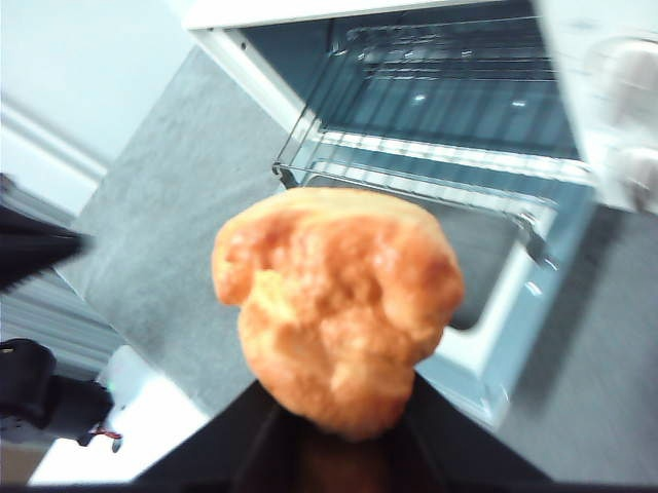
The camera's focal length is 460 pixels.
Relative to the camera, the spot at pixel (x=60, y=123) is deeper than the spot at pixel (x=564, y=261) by 102 cm.
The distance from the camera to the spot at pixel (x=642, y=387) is 27 cm.
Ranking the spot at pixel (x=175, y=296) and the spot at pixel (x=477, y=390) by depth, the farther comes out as the spot at pixel (x=175, y=296).
